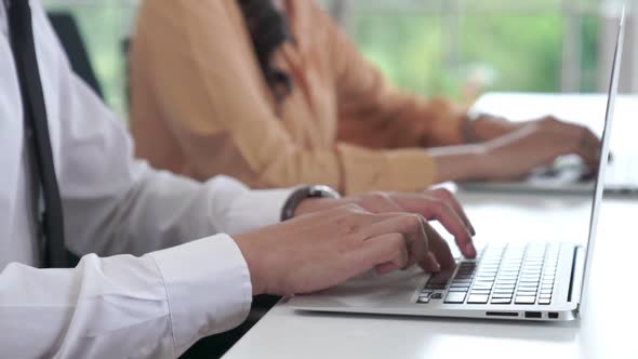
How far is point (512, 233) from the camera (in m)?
1.071
